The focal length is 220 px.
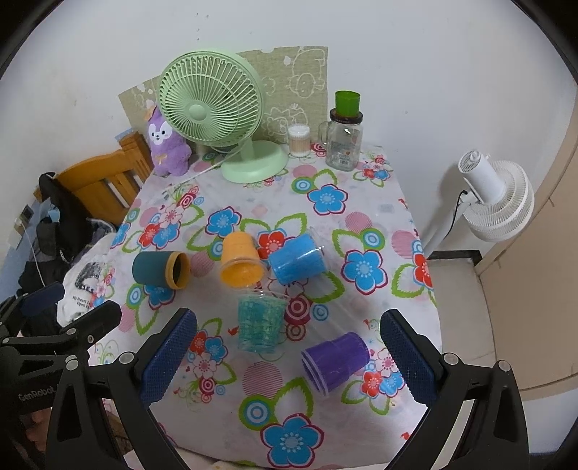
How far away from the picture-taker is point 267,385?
0.896 feet

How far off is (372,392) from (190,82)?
550mm

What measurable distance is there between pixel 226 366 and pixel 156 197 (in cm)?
47.5

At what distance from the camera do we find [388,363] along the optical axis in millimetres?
271

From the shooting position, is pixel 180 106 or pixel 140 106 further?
pixel 140 106

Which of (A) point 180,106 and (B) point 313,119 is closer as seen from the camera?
(A) point 180,106

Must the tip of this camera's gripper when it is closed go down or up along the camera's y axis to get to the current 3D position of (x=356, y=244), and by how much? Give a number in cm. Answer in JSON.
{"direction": "up", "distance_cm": 4.2}

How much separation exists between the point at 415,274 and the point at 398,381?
18.6 cm

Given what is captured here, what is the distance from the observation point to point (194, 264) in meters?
0.395

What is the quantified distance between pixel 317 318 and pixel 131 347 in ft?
1.124

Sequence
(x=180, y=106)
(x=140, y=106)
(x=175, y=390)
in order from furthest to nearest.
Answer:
(x=140, y=106), (x=180, y=106), (x=175, y=390)

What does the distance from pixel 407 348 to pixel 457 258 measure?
1.480 meters

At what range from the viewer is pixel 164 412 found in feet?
0.800

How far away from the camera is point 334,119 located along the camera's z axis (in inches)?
15.84

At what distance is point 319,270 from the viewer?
325 mm

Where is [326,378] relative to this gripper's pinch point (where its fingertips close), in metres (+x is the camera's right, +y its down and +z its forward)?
(0.042, 0.109, 0.086)

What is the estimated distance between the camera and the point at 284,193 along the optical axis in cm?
47.4

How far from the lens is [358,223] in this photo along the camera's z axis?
41.4 centimetres

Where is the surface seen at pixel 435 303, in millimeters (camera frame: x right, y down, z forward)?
(254, 95, 311)

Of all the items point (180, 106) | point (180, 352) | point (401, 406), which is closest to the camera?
point (180, 352)

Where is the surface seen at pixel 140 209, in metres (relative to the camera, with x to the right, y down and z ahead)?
(-0.396, -0.102, 0.503)

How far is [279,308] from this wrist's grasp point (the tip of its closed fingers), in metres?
0.163

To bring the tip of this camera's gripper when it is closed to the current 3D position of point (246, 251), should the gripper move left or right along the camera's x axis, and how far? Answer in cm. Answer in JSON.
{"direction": "left", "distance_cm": 6.1}

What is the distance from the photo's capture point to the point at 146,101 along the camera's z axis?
445 millimetres

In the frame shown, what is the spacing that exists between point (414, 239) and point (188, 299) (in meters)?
0.435

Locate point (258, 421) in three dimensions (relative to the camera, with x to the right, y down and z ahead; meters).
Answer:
(-0.041, 0.245, 0.242)

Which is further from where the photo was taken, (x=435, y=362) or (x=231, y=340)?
(x=231, y=340)
